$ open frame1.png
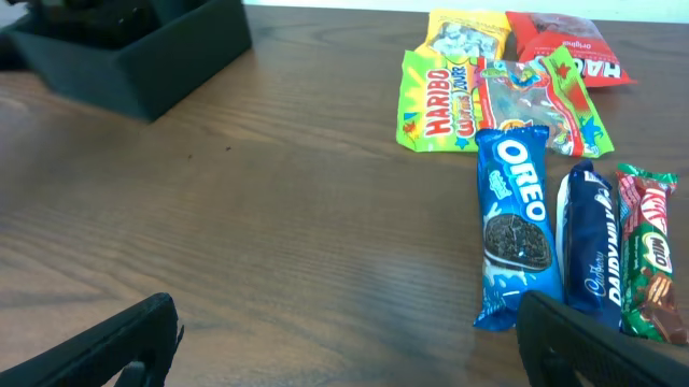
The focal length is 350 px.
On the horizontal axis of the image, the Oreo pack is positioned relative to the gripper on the right.
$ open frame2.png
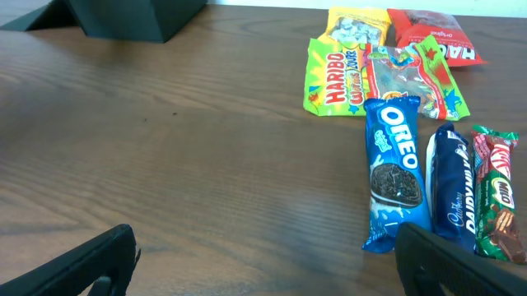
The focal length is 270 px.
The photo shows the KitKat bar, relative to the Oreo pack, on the right.
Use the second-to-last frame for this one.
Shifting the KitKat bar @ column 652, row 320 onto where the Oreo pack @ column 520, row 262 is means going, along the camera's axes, 3 inches to the left, 1 inch up and 0 inches back.
